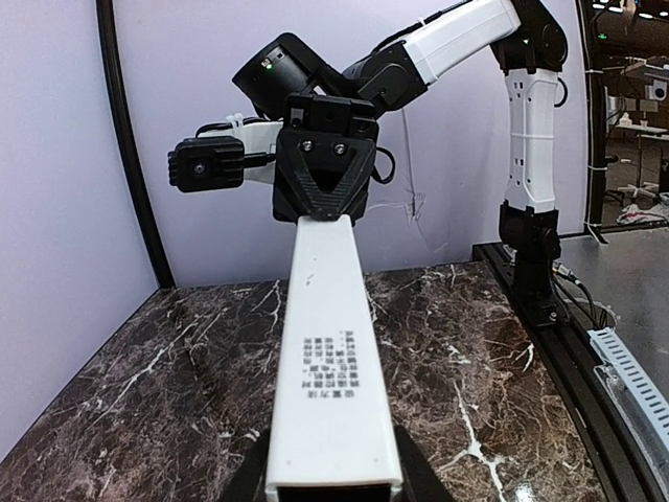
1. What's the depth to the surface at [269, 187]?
about 0.727 meters
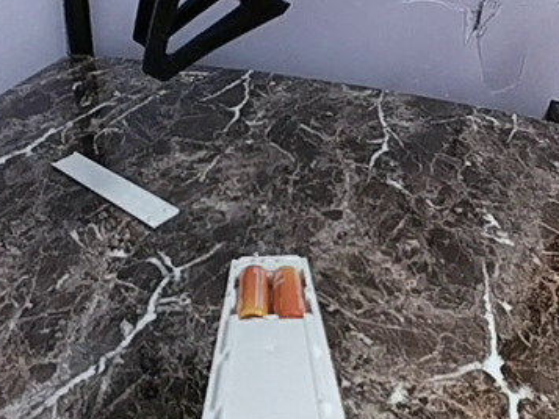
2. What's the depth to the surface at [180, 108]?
about 0.588 meters
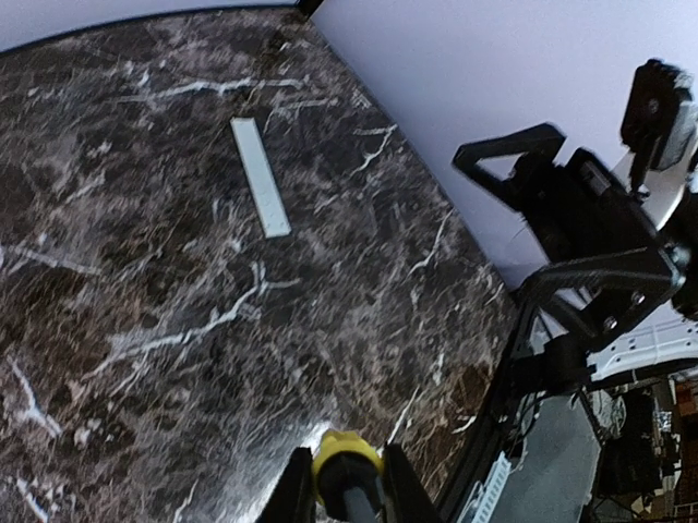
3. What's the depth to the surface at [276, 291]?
about 0.364 meters
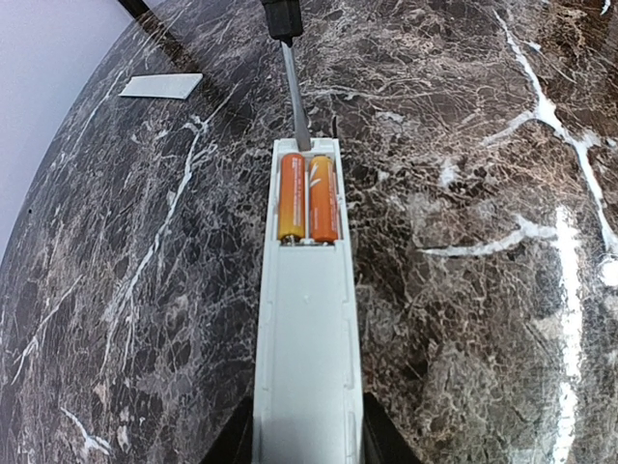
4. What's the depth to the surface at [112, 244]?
about 0.218 meters
